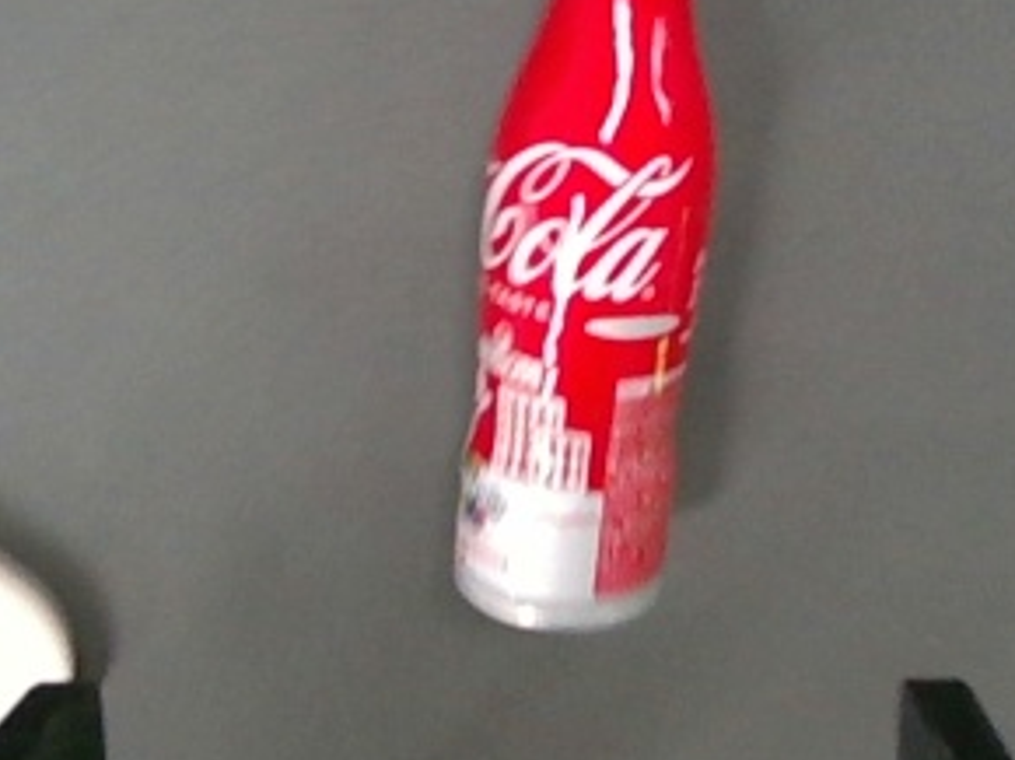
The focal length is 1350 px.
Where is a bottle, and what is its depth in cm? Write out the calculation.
Pixel: (589, 243)
Edge pixels: (483, 207), (712, 230)
Apparent size = √((712 - 483)² + (230 - 207)²) = 230 px
Actual size ≈ 4.9 cm
Distance = focal length × actual size / apparent size = 1350 × 4.9 / 230 = 28.8 cm
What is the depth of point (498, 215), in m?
0.29
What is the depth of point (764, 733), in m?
0.38
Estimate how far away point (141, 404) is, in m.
0.34
